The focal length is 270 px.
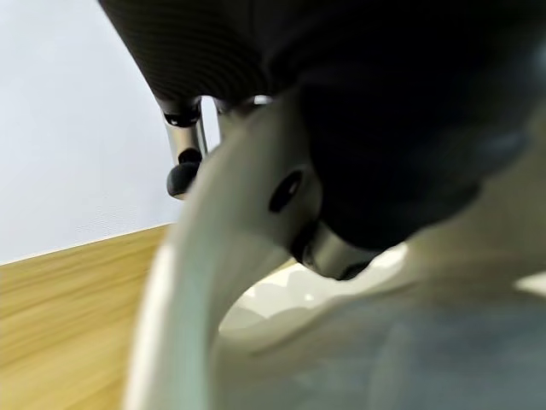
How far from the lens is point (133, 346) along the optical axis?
11.5 cm

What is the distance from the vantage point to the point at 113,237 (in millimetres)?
162

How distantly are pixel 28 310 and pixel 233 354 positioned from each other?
9.3cm

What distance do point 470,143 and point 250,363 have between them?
12.4 centimetres

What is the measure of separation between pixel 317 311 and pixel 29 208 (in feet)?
0.57

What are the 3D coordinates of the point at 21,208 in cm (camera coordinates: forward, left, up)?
(14.5, 14.1, 0.7)

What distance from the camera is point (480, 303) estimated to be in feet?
0.45

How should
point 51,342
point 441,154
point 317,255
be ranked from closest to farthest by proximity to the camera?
1. point 441,154
2. point 317,255
3. point 51,342

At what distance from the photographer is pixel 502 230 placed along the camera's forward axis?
0.391 feet

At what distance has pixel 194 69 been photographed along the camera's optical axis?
63 millimetres

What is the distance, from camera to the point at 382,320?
146 mm

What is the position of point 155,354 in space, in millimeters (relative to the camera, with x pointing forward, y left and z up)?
(62, 28, -31)

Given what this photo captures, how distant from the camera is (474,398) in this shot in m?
0.11

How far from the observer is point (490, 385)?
110mm

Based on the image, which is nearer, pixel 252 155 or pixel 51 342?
pixel 252 155

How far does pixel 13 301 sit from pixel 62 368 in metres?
0.04

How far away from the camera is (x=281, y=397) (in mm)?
115

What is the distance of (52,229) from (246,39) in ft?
0.54

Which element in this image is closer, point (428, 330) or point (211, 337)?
point (211, 337)

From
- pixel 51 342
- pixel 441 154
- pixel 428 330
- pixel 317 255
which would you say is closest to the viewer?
pixel 441 154

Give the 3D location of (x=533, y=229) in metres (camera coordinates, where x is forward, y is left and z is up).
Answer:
(0.115, -0.111, -0.003)

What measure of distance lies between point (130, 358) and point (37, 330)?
0.04 meters
